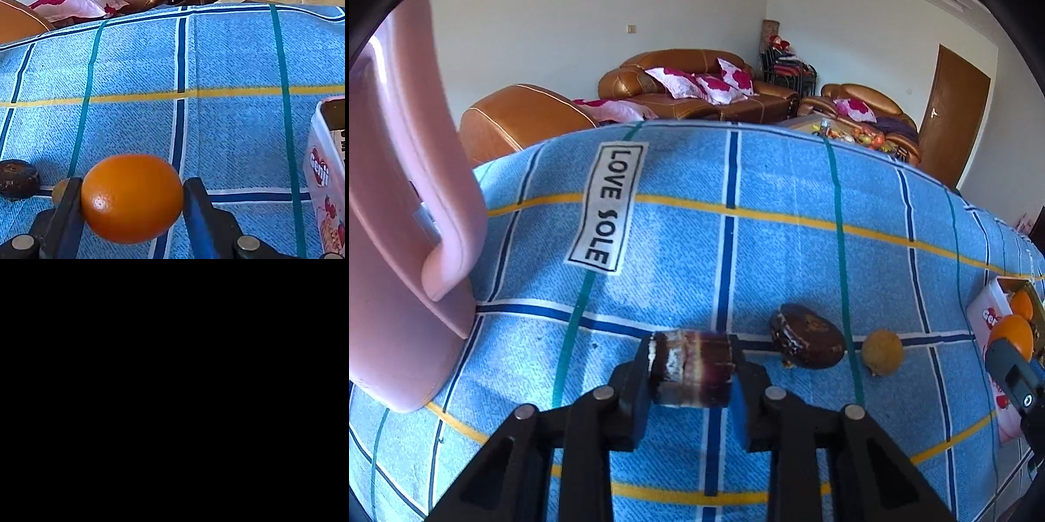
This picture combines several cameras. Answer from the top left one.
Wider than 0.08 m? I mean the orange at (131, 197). no
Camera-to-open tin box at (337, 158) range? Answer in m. 0.111 m
